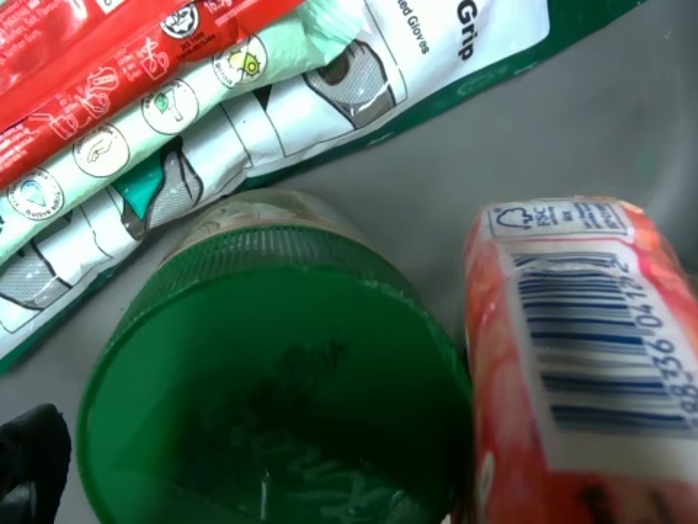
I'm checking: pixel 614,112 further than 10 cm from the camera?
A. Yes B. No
A
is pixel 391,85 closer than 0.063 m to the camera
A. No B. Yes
A
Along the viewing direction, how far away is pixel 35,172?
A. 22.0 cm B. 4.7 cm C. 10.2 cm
C
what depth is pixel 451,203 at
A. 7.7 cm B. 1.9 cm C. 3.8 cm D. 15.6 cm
D
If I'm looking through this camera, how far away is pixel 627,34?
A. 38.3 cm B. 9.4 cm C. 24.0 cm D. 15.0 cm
D
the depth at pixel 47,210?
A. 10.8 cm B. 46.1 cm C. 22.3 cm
A
